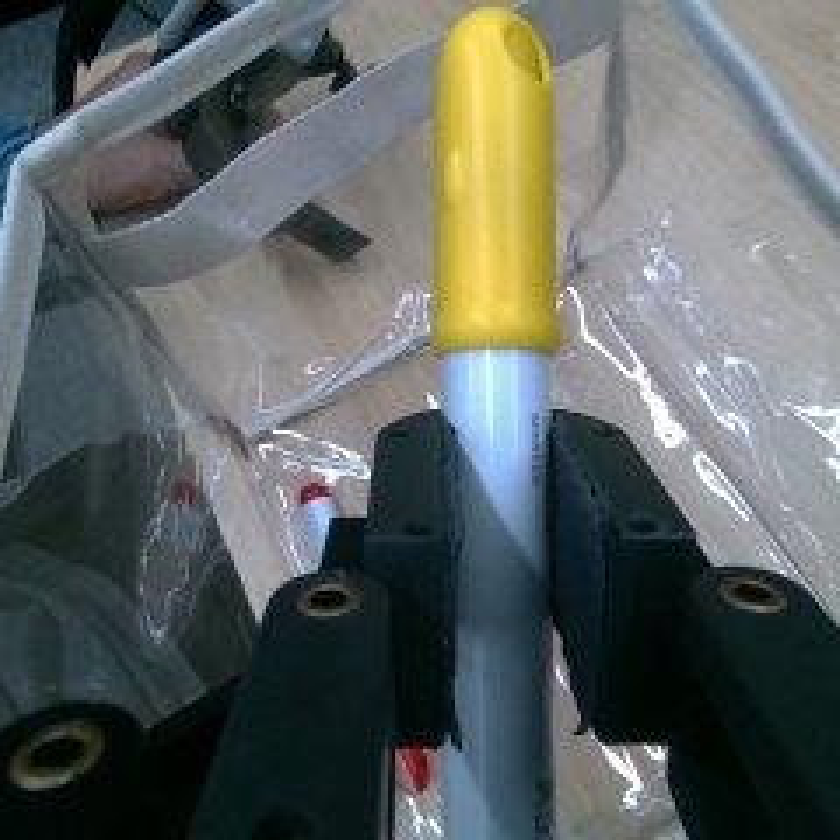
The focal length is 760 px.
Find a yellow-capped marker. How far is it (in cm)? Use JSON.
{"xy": [491, 85], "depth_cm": 11.6}
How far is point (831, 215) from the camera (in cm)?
15.2
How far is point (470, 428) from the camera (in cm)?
10.7
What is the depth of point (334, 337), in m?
0.387
